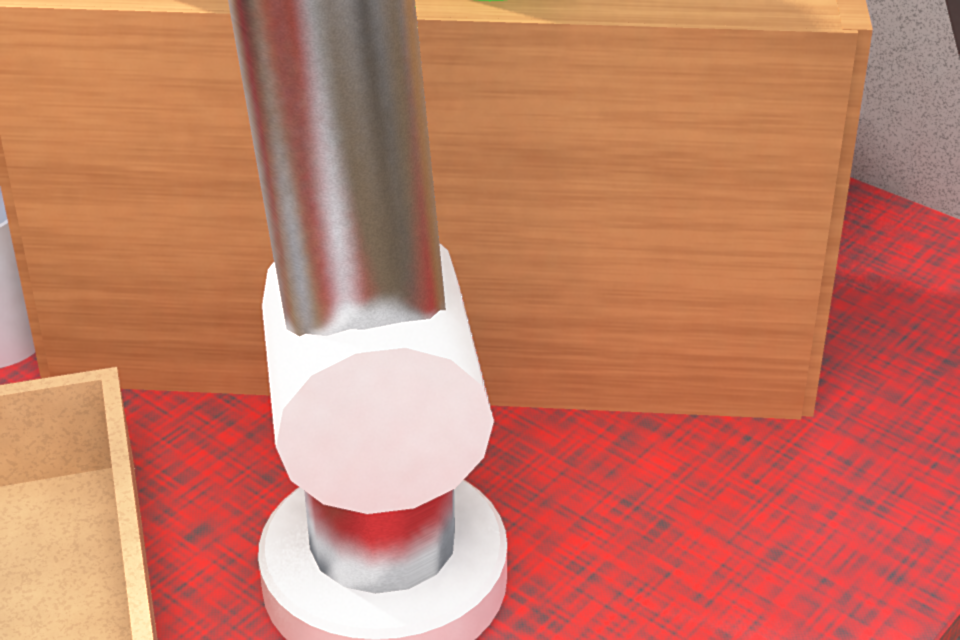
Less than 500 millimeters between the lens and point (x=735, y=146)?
no
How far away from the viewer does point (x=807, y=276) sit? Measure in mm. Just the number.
1034
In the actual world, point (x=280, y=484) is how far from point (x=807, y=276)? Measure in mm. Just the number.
355
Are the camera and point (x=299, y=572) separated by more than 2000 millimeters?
no
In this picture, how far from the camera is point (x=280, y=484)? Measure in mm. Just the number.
1057
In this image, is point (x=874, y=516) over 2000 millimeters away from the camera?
no
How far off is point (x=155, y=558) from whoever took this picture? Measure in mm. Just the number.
1006
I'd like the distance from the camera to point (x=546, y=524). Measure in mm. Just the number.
1027
